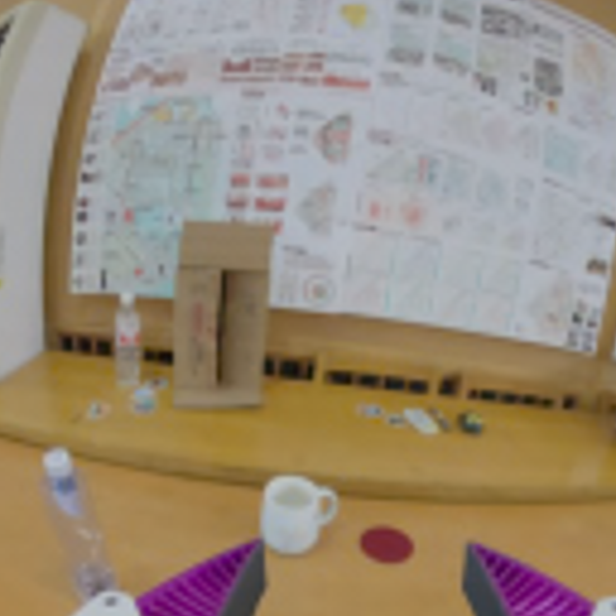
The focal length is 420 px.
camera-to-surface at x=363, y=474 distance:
715 mm
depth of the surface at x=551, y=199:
1051 mm
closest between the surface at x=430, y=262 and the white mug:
the white mug
